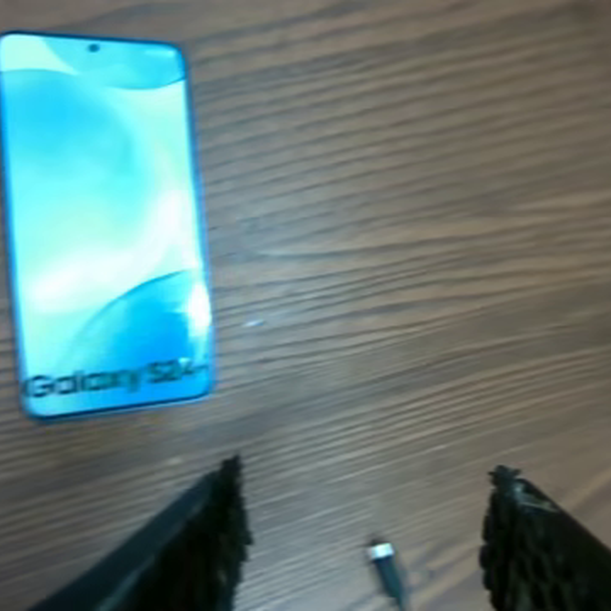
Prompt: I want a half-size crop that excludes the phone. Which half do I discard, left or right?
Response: left

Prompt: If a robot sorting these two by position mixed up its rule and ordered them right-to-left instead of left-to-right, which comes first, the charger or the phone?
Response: the charger

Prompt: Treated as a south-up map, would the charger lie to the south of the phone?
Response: no

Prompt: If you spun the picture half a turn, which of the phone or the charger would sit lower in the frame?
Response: the phone

